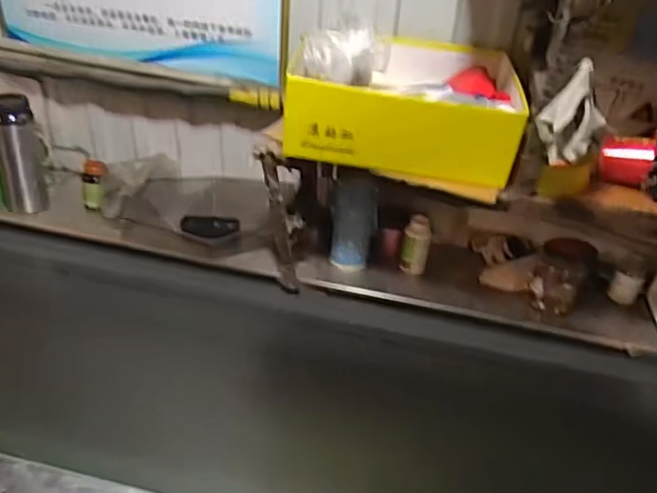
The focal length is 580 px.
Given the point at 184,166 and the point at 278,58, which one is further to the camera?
the point at 184,166

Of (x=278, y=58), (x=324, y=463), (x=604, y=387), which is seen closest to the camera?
(x=324, y=463)

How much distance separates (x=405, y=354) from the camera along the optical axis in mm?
870

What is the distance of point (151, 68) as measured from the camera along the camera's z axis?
3.739 ft

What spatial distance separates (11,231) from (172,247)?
31.2cm

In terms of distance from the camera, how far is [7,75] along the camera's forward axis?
3.919 ft

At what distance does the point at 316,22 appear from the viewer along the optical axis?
101.9 centimetres

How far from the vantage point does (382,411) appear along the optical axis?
827 millimetres

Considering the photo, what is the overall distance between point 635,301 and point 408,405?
0.533 meters

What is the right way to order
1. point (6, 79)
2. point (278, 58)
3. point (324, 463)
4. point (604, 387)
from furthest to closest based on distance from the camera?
point (6, 79) → point (278, 58) → point (604, 387) → point (324, 463)

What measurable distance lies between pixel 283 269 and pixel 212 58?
42.7cm

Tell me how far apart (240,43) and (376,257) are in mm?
475

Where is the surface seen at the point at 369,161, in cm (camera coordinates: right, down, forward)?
(6.0, -12.3, 84.0)

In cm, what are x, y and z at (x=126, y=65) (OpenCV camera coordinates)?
(-40.0, -35.8, 114.5)

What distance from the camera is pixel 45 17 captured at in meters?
1.124

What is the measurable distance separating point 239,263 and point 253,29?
1.411ft

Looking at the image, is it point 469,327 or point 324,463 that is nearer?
point 324,463

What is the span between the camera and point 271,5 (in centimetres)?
102.7

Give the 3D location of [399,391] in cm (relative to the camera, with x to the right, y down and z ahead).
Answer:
(10.2, 20.7, 82.9)

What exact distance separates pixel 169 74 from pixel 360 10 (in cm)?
40.2

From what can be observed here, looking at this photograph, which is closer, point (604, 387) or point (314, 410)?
point (314, 410)

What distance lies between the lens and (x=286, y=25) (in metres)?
1.040

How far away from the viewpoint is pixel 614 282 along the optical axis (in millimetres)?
1089
